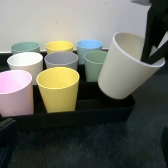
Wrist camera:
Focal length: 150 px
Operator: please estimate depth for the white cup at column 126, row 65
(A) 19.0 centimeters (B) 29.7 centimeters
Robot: A
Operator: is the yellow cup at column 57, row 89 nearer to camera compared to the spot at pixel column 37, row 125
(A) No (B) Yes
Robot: B
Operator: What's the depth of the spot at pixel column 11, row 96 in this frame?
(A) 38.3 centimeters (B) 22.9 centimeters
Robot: B
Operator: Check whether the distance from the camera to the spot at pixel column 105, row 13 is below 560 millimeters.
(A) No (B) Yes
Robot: B
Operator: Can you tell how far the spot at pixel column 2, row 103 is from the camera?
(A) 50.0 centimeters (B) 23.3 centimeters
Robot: B
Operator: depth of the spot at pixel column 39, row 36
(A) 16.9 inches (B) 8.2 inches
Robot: A
